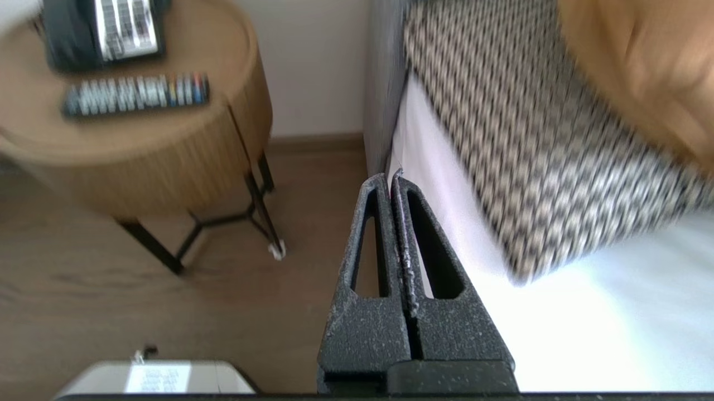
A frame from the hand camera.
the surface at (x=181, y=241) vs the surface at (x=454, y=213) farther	The surface at (x=181, y=241)
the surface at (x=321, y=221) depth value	42 inches
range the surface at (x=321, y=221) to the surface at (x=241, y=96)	22 inches
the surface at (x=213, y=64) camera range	23 inches
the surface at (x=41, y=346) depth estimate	33 inches
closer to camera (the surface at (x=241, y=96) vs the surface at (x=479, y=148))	The surface at (x=479, y=148)
